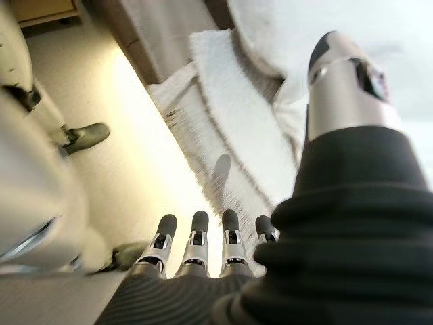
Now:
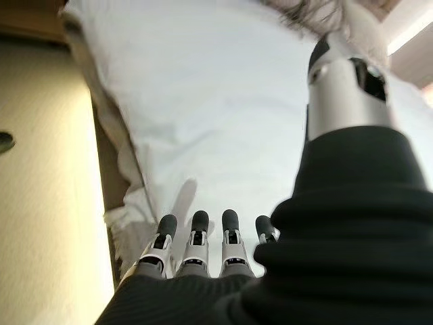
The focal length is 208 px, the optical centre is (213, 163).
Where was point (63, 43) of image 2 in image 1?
[74, 17]
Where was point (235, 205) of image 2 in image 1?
hidden
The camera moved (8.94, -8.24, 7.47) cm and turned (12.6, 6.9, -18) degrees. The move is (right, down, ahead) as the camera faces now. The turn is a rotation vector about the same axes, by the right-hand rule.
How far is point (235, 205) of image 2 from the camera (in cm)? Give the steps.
Match in image 1: hidden, so can't triangulate
Estimated depth: about 27.6 cm
